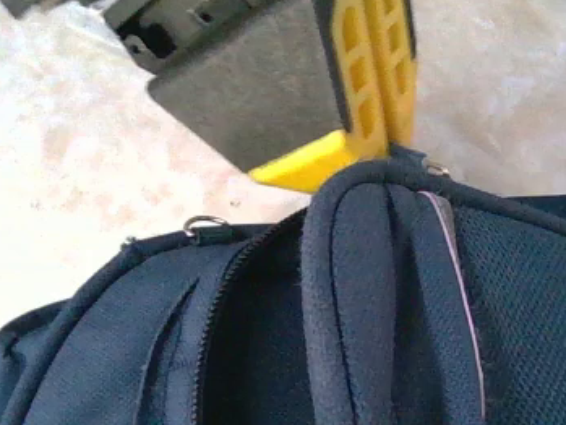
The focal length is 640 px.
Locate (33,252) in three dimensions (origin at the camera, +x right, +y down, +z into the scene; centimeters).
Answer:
(-12.8, 2.1, 34.3)

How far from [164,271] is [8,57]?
0.977 feet

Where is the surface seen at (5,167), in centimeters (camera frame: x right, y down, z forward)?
(-15.3, -2.4, 37.4)

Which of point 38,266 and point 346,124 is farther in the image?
point 38,266

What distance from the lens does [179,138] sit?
395 mm

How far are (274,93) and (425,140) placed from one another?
26.5cm

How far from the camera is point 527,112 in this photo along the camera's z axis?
43.2cm

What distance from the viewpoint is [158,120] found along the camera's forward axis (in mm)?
403

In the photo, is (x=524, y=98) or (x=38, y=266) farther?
(x=524, y=98)

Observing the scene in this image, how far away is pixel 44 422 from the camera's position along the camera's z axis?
157 mm

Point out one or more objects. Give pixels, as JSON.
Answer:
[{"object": "fabric", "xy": [354, 315]}]

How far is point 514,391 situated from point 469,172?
10.59 inches

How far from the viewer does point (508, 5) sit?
500mm

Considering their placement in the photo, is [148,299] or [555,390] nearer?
[555,390]

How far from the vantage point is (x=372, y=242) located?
0.408 feet

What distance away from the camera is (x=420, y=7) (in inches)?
19.26

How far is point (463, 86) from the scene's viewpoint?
0.442 m

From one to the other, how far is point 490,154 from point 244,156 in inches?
10.62
